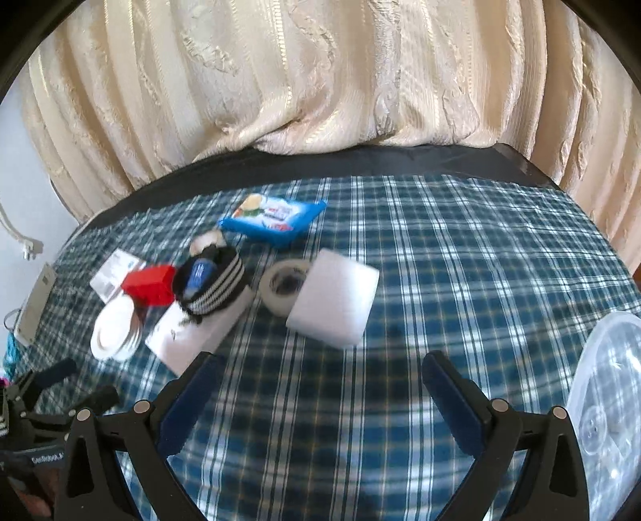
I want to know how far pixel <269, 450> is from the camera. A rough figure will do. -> about 0.11 metres
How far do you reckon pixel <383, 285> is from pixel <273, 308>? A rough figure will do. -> about 0.08 metres
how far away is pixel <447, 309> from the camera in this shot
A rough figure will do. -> about 0.15 metres
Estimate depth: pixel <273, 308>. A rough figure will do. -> about 0.17 metres
